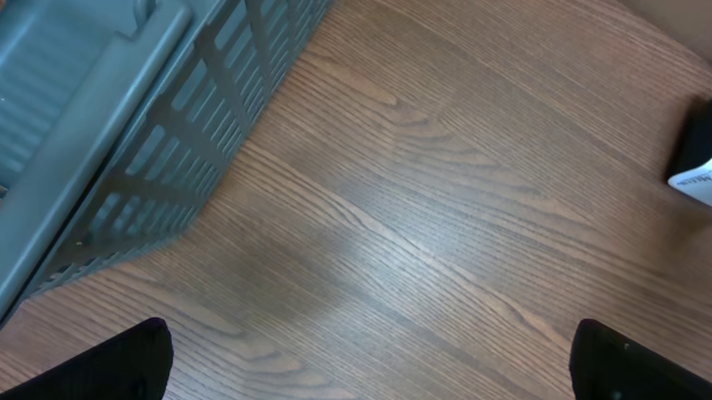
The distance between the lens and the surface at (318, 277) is 384 millimeters.
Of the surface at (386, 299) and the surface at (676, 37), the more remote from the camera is the surface at (676, 37).
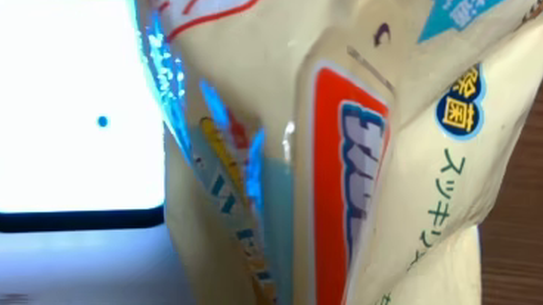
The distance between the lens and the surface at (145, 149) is 163 millimeters.
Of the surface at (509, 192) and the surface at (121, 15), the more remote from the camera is the surface at (509, 192).
